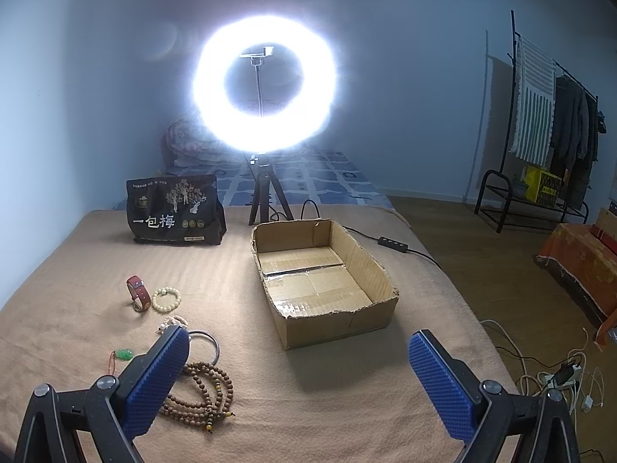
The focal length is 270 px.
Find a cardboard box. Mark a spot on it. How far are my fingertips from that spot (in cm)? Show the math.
Where the fingertips would meet: at (298, 323), depth ≈ 12.9 cm
Cardboard box: at (375, 269), depth ≈ 40.8 cm
Forward = object depth - fingertip depth = 40.8 - 12.9 = 27.9 cm
Right of the fingertips ≈ 12.3 cm
Down from the fingertips ≈ -0.6 cm
Straight-line distance = √(forward² + right² + down²) = √(27.9² + 12.3² + (-0.6)²) = 30.5 cm
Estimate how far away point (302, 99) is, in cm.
43.4
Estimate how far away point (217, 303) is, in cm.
40.6
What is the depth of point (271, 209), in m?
0.735
